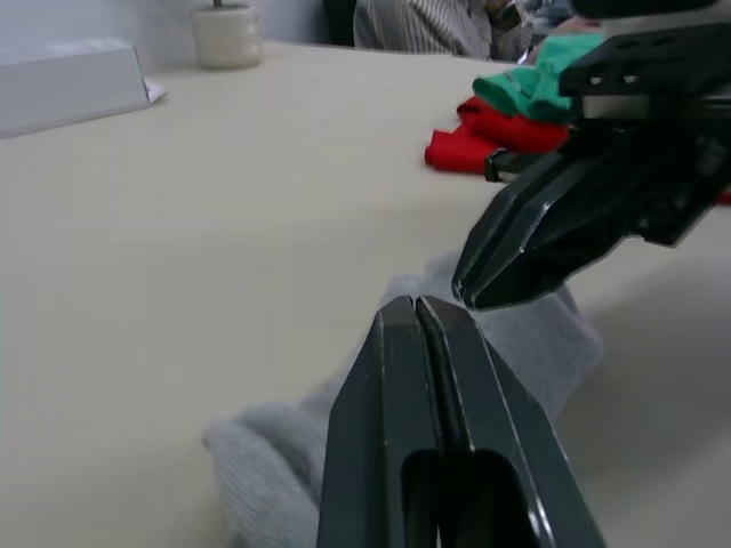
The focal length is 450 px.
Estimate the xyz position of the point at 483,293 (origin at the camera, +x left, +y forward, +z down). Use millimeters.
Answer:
(-32, 120, 6)

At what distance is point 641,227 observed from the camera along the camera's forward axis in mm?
136

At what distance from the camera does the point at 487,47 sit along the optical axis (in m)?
1.019

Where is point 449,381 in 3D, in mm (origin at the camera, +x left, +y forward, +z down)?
(-13, 66, 16)

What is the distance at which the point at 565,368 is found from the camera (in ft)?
0.500

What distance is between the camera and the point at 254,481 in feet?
0.347

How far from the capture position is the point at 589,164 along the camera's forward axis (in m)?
0.135

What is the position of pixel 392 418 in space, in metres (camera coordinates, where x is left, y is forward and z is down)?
(-0.004, 0.059, 0.019)

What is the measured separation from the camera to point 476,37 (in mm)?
988

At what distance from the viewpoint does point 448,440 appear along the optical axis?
60 millimetres

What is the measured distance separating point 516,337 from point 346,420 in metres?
0.099

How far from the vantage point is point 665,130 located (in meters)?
0.133

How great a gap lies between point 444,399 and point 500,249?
0.070m

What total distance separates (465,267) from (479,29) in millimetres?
1054

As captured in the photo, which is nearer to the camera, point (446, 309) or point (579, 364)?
point (446, 309)

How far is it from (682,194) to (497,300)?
6.7 cm

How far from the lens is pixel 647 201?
13.1cm

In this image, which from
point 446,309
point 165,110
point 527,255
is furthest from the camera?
point 165,110

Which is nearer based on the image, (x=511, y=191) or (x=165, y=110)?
(x=511, y=191)

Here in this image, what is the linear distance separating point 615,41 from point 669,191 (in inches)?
2.25

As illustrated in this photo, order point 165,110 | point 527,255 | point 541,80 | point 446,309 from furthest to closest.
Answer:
point 165,110 → point 541,80 → point 527,255 → point 446,309
